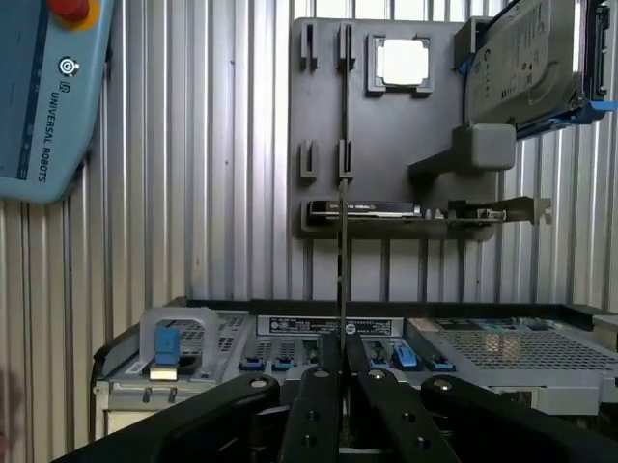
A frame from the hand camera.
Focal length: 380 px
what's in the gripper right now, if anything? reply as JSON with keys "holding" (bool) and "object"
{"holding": true, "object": "thin flat piece seen edge-on"}
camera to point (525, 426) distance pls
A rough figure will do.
8cm
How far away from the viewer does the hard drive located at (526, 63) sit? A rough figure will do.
28cm
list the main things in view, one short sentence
A teach pendant, a grey holder with computer parts including a hard drive, an open metal chassis, black gripper fingers and a ribbed metal surface.
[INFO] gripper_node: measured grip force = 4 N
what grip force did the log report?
The log reported a grip force of 4 N.
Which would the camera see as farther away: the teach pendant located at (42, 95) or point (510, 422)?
the teach pendant located at (42, 95)
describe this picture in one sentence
A robot's black gripper reaches over an open computer chassis toward a grey parts holder on a ribbed metal surface, with a Universal Robots pendant at the upper left.
